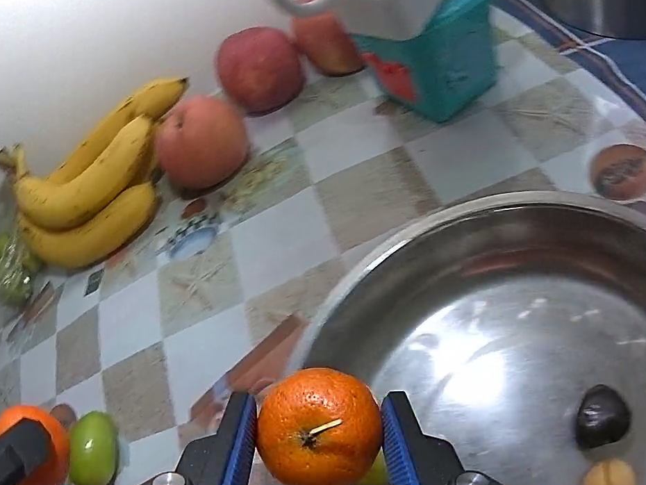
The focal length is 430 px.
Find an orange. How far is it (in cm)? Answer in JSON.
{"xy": [317, 436], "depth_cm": 10.8}
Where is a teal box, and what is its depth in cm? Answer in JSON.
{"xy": [437, 71], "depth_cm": 22.3}
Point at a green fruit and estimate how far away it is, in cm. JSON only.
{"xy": [94, 445], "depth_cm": 24.1}
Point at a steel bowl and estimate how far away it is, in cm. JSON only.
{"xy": [499, 307], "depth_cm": 20.0}
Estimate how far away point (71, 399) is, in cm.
30.2
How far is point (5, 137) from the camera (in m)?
0.37
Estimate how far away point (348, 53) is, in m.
0.30
